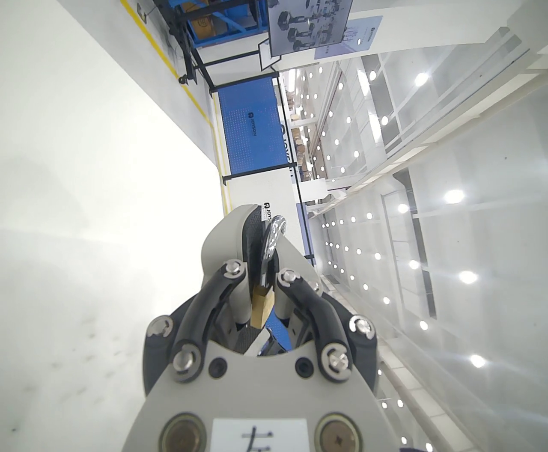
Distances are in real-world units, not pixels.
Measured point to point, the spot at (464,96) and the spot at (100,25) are 7.22 m apart.
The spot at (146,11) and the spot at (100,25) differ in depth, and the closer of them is the spot at (100,25).
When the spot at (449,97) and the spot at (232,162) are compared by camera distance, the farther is the spot at (449,97).
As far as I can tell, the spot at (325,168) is 11.61 m from the camera.
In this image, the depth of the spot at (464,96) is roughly 4.64 m.
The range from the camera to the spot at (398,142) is 7.71 m.
